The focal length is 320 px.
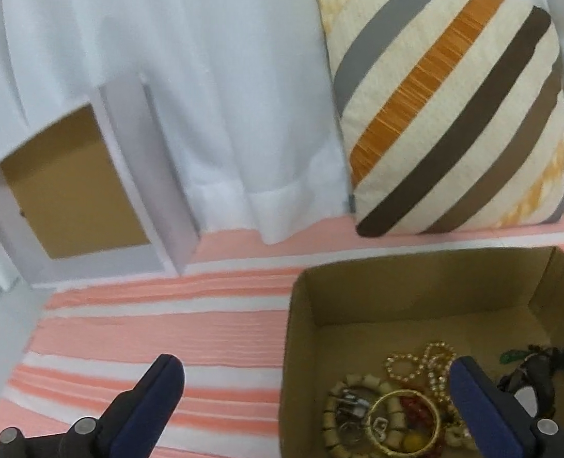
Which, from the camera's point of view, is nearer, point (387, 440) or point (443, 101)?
point (387, 440)

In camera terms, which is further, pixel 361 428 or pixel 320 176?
pixel 320 176

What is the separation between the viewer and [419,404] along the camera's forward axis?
0.229 m

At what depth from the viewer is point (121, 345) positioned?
38.8 cm

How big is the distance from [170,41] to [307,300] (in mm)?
408

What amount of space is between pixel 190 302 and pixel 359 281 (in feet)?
0.830

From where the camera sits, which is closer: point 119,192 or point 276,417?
point 276,417

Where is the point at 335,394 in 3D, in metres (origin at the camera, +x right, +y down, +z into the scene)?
(0.048, 0.152, 0.262)

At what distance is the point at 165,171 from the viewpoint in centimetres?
47.7

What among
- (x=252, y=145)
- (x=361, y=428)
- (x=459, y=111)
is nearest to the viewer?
(x=361, y=428)

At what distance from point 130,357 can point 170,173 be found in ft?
0.939

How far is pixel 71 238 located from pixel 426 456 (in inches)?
29.37

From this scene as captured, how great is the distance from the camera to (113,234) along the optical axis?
0.582 metres

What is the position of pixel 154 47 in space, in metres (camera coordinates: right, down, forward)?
(-0.196, -0.277, 0.398)

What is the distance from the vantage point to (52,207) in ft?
1.852

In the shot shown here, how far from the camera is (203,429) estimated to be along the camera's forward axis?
269 millimetres

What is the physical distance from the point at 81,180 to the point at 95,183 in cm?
3.8

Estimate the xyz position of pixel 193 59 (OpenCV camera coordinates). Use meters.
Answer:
(-0.131, -0.247, 0.405)

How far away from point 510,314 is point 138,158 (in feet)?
1.700

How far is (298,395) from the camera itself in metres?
0.229

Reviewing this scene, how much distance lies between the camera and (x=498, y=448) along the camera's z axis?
0.054 meters

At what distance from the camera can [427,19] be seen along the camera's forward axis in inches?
12.81

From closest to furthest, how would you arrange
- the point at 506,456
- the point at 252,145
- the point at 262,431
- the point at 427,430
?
the point at 506,456, the point at 427,430, the point at 262,431, the point at 252,145
